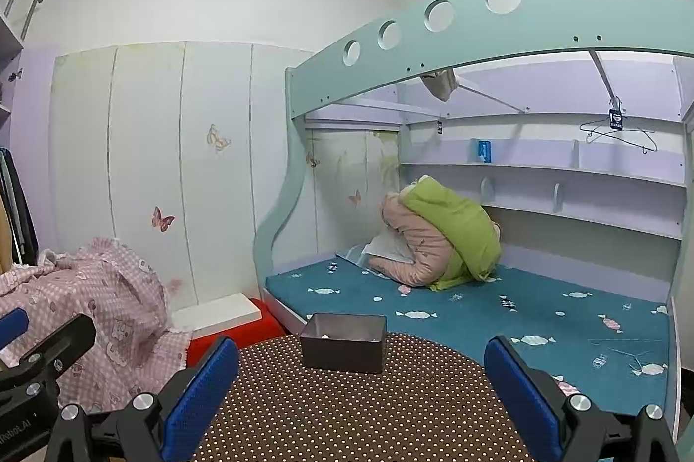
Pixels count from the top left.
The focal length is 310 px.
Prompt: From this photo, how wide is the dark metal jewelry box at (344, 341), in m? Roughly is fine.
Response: It measures about 0.15 m.

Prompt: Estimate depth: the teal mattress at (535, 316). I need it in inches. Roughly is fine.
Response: The depth is 45 in.

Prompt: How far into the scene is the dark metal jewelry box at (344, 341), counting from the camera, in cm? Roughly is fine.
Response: 49 cm.

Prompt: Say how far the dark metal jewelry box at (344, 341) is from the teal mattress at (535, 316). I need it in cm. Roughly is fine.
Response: roughly 102 cm

